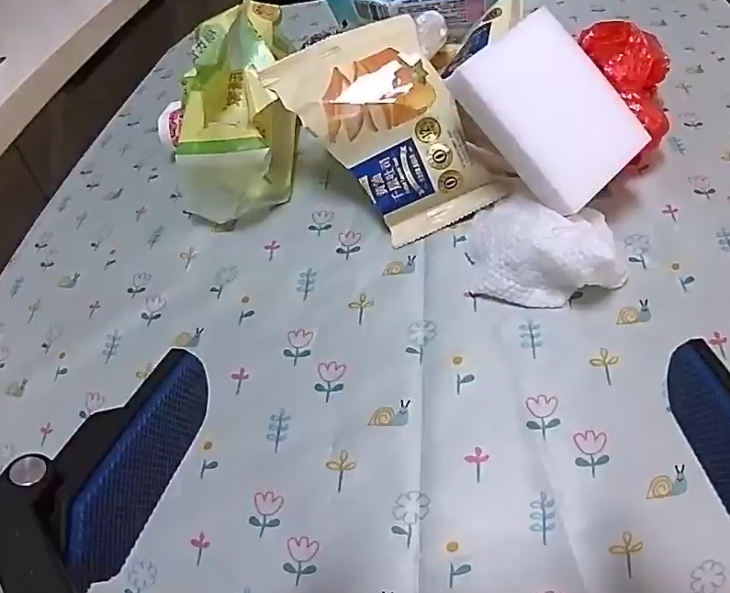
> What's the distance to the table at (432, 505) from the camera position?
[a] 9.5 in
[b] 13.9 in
a
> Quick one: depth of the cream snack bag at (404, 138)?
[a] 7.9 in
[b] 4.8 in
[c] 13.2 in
c
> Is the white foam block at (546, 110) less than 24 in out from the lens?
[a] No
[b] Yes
b
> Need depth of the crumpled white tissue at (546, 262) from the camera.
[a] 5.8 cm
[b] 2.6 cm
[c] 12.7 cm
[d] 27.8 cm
d
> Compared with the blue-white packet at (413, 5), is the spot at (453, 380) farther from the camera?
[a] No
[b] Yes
a
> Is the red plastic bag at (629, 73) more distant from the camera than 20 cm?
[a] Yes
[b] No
a
